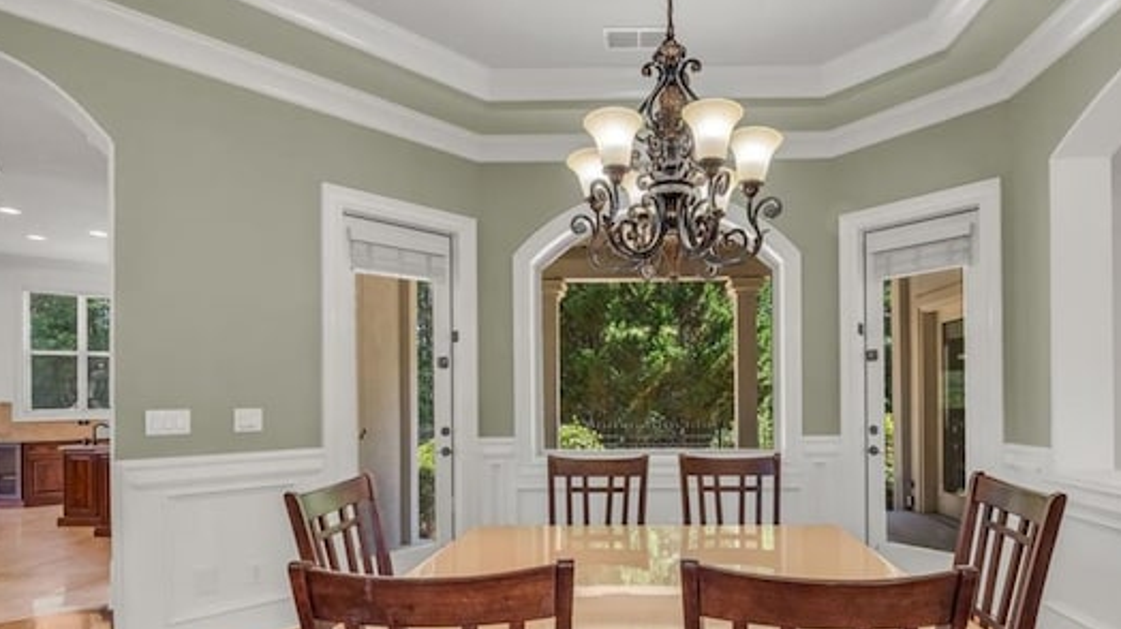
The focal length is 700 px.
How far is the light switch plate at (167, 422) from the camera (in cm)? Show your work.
Edge pixels: (144, 423), (191, 421)
Real span ≈ 21.4 cm
Span in pixels = √((191 − 144)² + (423 − 421)²) = 47 px
Distance = focal length × real span / span in pixels = 700 × 21.4 / 47 = 318.7 cm
